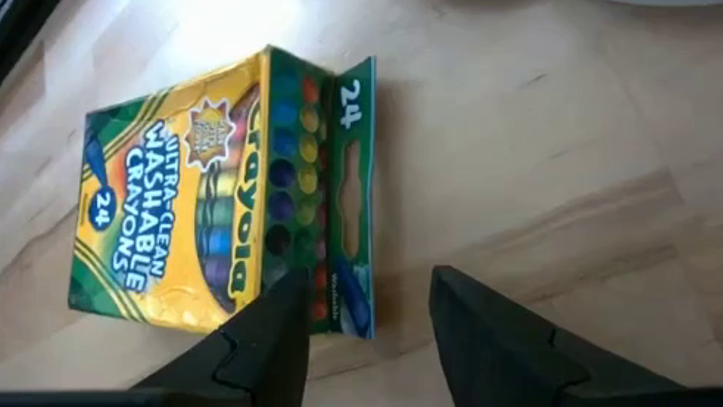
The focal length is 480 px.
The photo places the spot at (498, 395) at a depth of 7.7 centimeters.
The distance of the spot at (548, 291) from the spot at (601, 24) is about 5.2 centimeters.
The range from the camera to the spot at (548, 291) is 9.3 centimeters.
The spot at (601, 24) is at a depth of 9.5 centimeters.
